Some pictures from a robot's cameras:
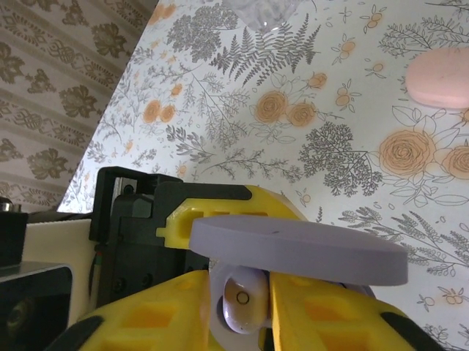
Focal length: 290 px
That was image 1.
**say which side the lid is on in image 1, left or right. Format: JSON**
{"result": "right"}

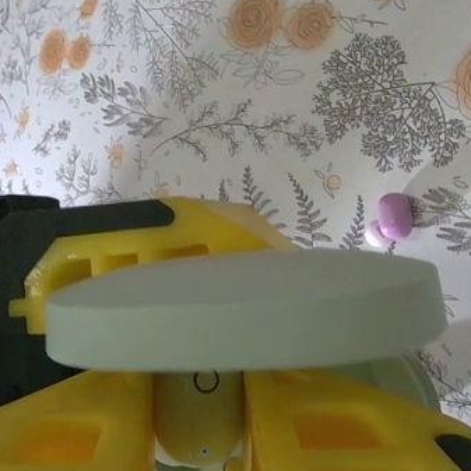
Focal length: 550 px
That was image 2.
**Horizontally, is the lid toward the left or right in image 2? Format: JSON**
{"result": "right"}

